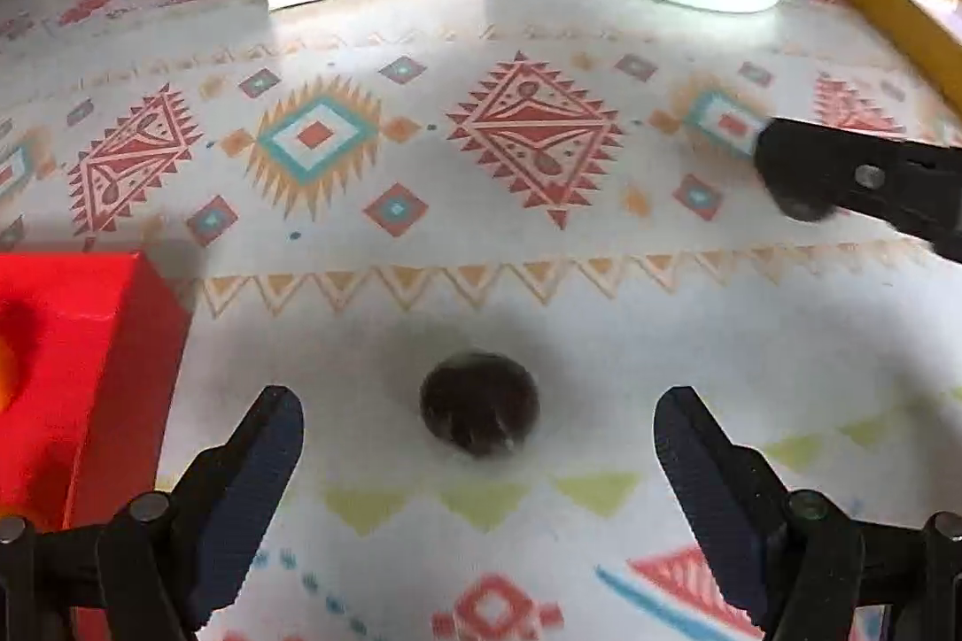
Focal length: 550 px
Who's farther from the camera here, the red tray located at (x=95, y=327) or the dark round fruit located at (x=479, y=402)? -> the red tray
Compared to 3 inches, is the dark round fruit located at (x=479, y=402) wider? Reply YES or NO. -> NO
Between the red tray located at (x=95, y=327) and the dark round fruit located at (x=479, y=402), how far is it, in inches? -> about 5.2 inches
